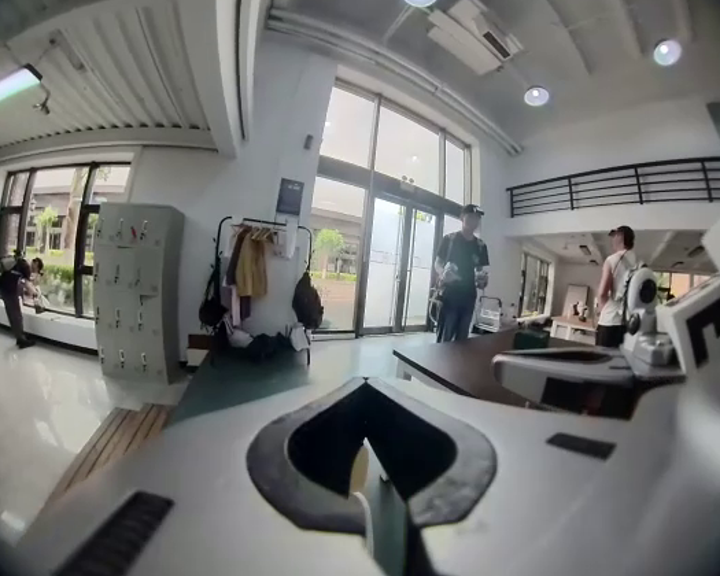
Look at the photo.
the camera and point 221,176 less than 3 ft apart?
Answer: Nope.
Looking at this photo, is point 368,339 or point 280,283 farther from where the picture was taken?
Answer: Point 368,339.
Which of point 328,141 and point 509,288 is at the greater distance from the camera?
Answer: Point 509,288.
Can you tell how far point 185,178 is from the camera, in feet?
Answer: 5.9 ft.
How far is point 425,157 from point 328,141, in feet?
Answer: 6.4 ft.
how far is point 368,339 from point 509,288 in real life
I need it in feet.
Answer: 13.0 ft.
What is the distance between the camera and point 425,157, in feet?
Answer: 11.2 ft.
